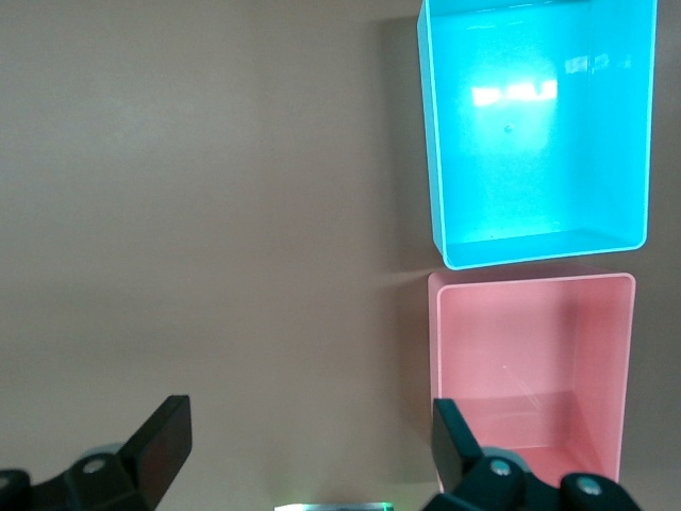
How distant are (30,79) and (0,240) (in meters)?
0.23

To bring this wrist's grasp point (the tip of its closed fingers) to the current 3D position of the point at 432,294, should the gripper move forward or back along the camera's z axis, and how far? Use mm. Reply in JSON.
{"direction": "forward", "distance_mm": 384}

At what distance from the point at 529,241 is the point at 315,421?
16.20 inches

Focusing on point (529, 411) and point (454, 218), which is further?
point (529, 411)

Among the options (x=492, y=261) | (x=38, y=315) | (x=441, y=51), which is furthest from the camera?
(x=38, y=315)

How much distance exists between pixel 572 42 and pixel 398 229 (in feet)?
1.08

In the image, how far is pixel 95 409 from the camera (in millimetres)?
633

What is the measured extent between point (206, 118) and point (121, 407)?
1.493 feet

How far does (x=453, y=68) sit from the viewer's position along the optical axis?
53.6 cm

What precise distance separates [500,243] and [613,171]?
161 millimetres

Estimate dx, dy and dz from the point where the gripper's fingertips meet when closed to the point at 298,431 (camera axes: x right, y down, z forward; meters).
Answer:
(-0.059, 0.213, 0.477)

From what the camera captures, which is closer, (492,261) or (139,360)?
(492,261)

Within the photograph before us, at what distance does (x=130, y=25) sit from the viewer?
1.725 feet

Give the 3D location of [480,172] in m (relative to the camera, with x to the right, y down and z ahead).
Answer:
(0.188, -0.115, 0.564)

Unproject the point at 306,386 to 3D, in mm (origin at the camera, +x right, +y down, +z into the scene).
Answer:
(-55, 198, 626)

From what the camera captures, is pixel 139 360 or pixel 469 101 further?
pixel 139 360

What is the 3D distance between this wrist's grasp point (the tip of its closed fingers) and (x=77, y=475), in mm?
83

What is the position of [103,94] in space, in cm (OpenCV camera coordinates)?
(-31.8, -21.7, 54.2)

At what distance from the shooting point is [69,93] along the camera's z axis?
54.2 cm

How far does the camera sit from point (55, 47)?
531mm

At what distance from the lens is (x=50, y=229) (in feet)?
1.89

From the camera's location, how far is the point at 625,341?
1.685ft

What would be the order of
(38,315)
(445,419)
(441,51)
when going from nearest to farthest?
(445,419) → (441,51) → (38,315)

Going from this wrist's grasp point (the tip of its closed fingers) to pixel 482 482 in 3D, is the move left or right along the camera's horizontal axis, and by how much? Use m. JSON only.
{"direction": "right", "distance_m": 0.045}

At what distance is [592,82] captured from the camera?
0.53m

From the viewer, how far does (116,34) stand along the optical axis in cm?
52.8
